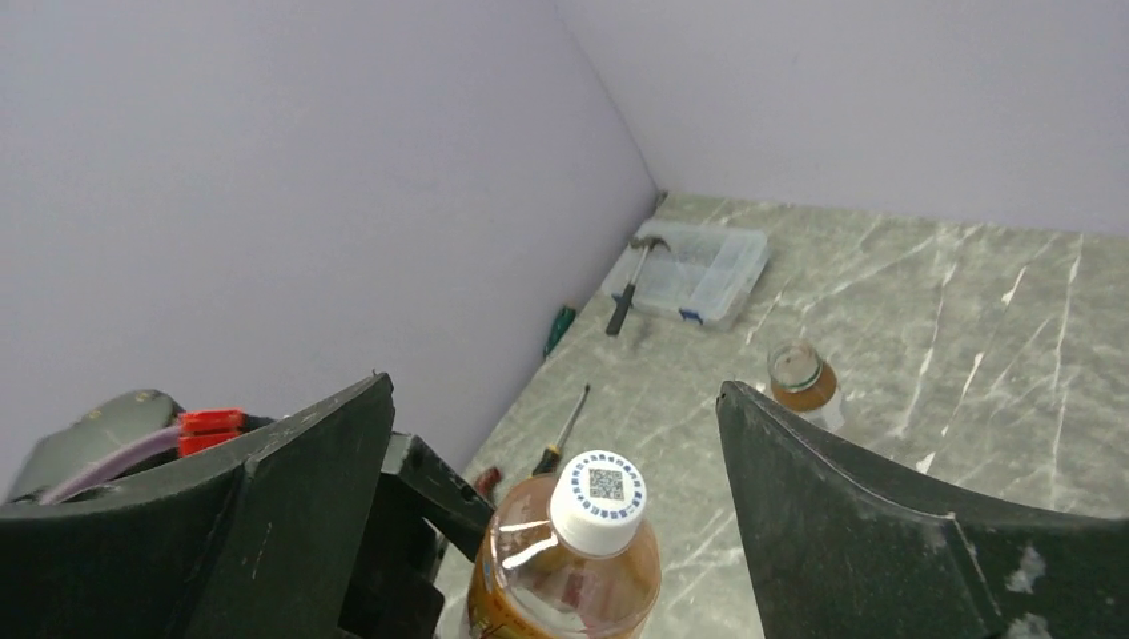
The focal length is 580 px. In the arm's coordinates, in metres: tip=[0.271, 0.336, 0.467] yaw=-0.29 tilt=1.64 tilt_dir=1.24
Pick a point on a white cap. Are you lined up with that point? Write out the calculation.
White cap: pixel (598, 502)
Where the gripper would land if lowered vertically: below the image
Gap right in the image ≈ -0.016 m
Gap up in the image ≈ -0.005 m (measured parallel to the ground, though from here the point appears above the landing spot)
Image right, in the arm's axes = (cos(yaw), sin(yaw)) = (cos(-0.29), sin(-0.29)) = (0.958, -0.286)
Image up, in the arm's axes = (-sin(yaw), cos(yaw)) = (0.286, 0.958)
Move = gap right × image right + gap up × image up = -0.016 × (0.958, -0.286) + (-0.005) × (0.286, 0.958) = (-0.017, 0.000) m
Goal = tip + move = (0.271, 0.336) + (-0.017, 0.000) = (0.254, 0.336) m
Length of the move = √((-0.017)² + 0.000²) = 0.017 m
Lined up (within 0.02 m)? 0.017 < 0.02, so yes
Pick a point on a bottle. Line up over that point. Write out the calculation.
Bottle: pixel (806, 382)
Where the gripper would land if lowered vertically: below the image
Gap right in the image ≈ 0.031 m
Gap up in the image ≈ 0.192 m
Image right, in the arm's axes = (cos(yaw), sin(yaw)) = (cos(-0.29), sin(-0.29)) = (0.958, -0.286)
Image up, in the arm's axes = (-sin(yaw), cos(yaw)) = (0.286, 0.958)
Move = gap right × image right + gap up × image up = 0.031 × (0.958, -0.286) + 0.192 × (0.286, 0.958) = (0.085, 0.175) m
Goal = tip + move = (0.271, 0.336) + (0.085, 0.175) = (0.356, 0.511) m
Length of the move = √(0.085² + 0.175²) = 0.195 m
Lined up before moving (within 0.02 m)? 0.195 ≥ 0.02, so no
